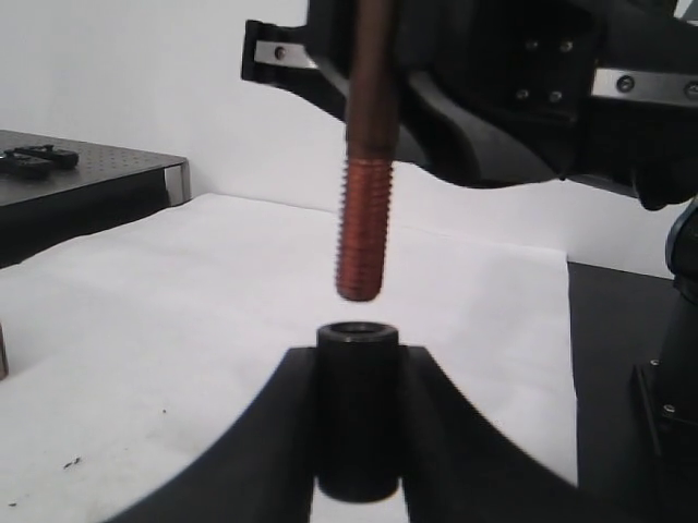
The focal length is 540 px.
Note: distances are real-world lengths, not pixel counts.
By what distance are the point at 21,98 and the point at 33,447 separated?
0.952 meters

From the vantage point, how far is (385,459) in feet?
0.341

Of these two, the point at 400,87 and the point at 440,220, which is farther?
the point at 440,220

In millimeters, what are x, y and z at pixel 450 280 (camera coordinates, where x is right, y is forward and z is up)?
(121, 645, -51)

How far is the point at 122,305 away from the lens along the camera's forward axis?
53.9cm

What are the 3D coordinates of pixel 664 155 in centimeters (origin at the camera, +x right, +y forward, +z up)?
(8.3, 14.4, 2.2)

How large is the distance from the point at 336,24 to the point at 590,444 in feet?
1.260

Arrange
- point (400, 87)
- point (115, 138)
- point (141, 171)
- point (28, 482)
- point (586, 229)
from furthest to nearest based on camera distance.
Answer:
point (115, 138), point (141, 171), point (586, 229), point (28, 482), point (400, 87)

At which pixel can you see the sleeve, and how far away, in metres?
[358,360], 0.102 metres

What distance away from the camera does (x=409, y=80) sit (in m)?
0.098

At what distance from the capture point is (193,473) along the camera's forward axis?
7.1 centimetres

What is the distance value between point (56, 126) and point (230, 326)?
790mm

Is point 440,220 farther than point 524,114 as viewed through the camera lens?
Yes

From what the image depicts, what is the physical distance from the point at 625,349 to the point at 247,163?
25.50 inches

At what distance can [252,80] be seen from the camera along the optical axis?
7.37 inches

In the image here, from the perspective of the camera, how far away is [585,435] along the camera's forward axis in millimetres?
392

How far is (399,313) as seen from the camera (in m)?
0.557

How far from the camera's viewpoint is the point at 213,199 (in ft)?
3.009
